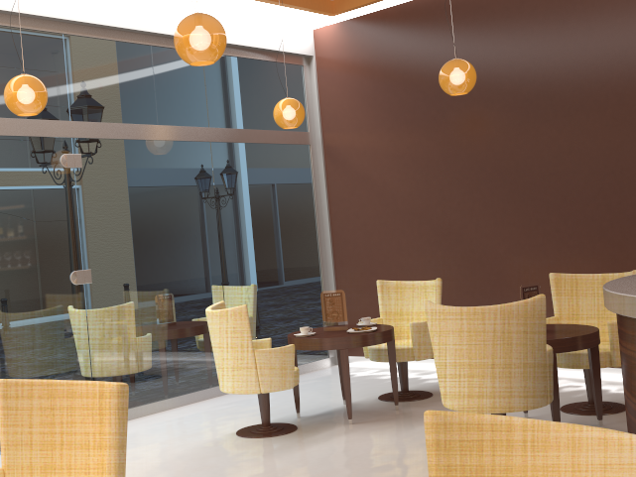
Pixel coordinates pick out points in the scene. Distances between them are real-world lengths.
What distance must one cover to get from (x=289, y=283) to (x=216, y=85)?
7.35ft

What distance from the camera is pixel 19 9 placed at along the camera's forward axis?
7016mm

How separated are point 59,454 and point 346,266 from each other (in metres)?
6.52

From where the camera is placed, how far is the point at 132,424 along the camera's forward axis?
750 centimetres

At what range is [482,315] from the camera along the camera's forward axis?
517 centimetres

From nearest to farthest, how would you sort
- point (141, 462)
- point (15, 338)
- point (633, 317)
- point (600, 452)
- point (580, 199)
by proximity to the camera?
point (600, 452) < point (633, 317) < point (141, 462) < point (15, 338) < point (580, 199)

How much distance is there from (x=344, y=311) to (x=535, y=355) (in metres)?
2.29

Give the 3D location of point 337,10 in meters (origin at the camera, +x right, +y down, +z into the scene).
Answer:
(0.21, -2.47, 9.48)

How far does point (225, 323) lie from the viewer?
21.4 ft

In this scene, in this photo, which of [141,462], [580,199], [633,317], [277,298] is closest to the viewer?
[633,317]

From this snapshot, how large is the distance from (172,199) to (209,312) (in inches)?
76.8

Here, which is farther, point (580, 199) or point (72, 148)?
point (580, 199)

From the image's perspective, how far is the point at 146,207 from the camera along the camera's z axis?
8.02 m

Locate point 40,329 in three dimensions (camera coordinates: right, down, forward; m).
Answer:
(-2.26, 0.74, 7.08)

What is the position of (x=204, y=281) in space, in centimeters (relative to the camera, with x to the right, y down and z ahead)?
(-110, 41, 852)

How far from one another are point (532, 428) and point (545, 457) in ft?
0.23

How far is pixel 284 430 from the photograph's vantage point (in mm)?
6763

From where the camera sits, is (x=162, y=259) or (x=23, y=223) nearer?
(x=23, y=223)

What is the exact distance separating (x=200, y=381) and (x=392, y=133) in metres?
3.26

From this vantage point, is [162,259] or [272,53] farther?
[272,53]

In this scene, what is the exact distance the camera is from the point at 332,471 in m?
5.54

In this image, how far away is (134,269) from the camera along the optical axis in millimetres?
7870

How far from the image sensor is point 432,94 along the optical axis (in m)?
8.98
